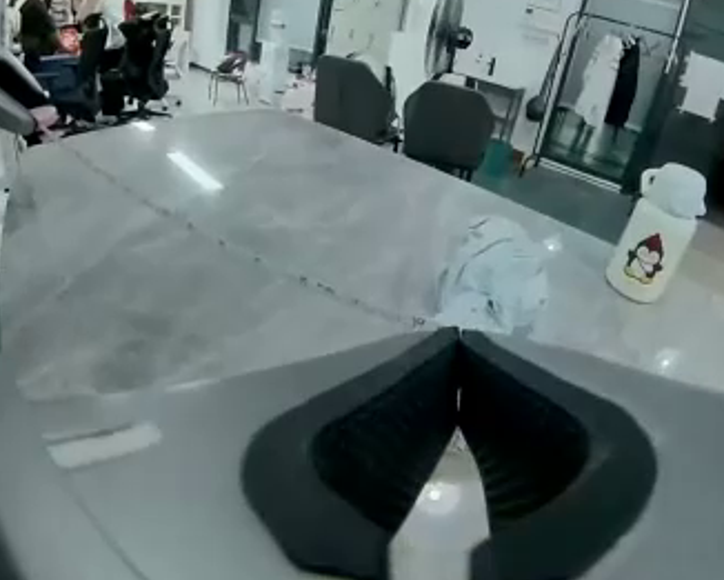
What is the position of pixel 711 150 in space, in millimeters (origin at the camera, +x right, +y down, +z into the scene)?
(2991, -966, 1711)

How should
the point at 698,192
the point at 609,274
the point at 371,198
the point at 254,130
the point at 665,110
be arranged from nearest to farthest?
the point at 698,192
the point at 609,274
the point at 371,198
the point at 254,130
the point at 665,110

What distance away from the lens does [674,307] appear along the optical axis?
1.109 feet

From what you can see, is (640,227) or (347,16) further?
(347,16)

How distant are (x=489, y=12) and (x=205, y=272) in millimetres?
3148

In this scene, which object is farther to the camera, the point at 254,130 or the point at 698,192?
the point at 254,130

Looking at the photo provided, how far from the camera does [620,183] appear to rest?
2.408 meters

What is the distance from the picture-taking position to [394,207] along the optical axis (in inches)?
19.67

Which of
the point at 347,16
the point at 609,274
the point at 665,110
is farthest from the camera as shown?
the point at 347,16

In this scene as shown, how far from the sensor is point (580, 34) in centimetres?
183.9

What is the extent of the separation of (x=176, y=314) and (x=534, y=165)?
321.4cm

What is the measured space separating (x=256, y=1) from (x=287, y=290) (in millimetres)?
5371

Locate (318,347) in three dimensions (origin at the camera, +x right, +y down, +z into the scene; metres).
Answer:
(-0.037, 0.050, 0.312)

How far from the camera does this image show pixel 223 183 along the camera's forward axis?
0.509m

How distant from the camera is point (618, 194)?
2392 millimetres

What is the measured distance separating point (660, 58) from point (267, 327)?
3304mm

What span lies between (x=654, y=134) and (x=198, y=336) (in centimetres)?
331.1

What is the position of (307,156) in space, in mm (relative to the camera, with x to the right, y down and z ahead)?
(-112, -244, 617)

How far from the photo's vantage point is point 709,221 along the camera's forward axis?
2.078 metres

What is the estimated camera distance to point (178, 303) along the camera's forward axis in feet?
1.087

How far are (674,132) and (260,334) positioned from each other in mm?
3370

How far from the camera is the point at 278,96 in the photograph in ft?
13.476

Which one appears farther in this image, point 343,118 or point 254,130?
point 343,118
